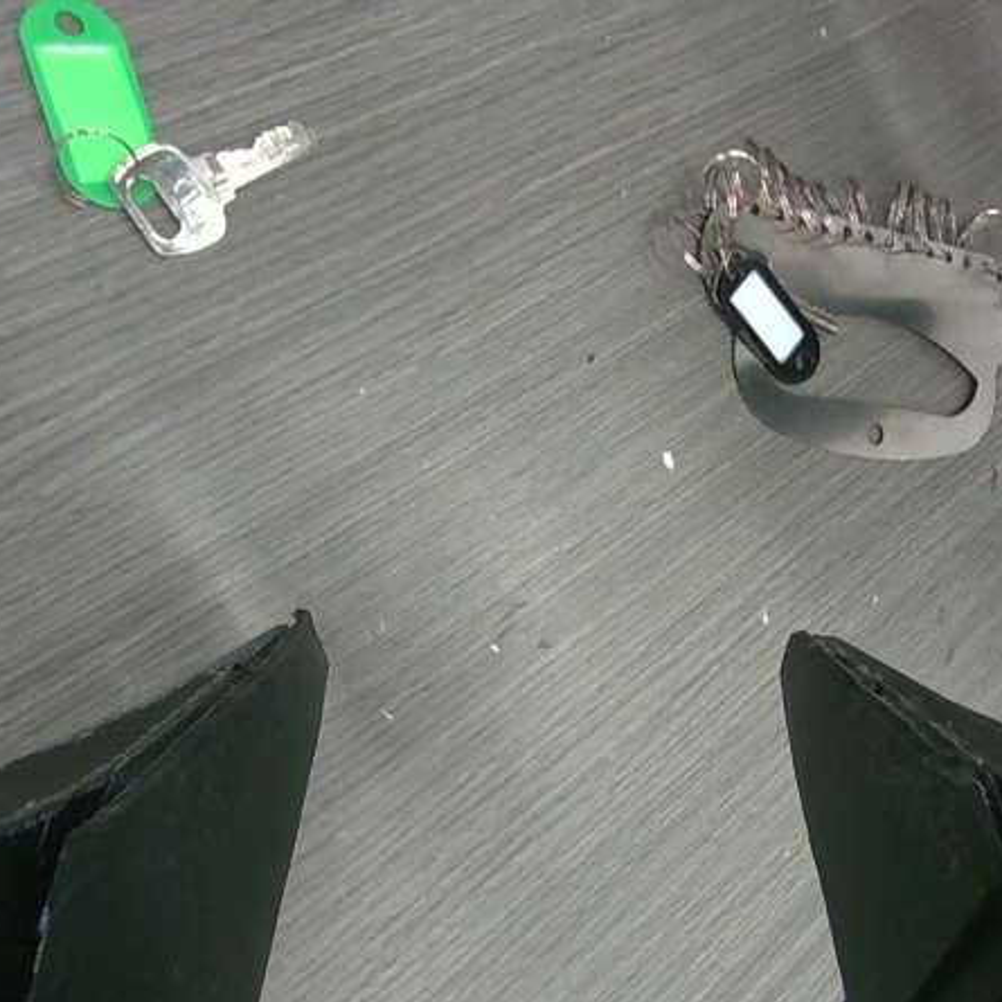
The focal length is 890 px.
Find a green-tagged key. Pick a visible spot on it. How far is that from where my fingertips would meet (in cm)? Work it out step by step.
Where the fingertips would meet: at (558, 653), depth ~ 14.9 cm
Green-tagged key: at (73, 43), depth ~ 20.3 cm
Forward = object depth - fingertip depth = 20.3 - 14.9 = 5.4 cm
Right of the fingertips ~ -11.4 cm
Down from the fingertips ~ -13.5 cm
Distance = sqrt(forward**2 + right**2 + down**2) = sqrt(5.4**2 + (-11.4)**2 + (-13.5)**2) = 18.5 cm
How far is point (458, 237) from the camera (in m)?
0.247
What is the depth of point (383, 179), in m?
0.239
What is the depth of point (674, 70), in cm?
28.4
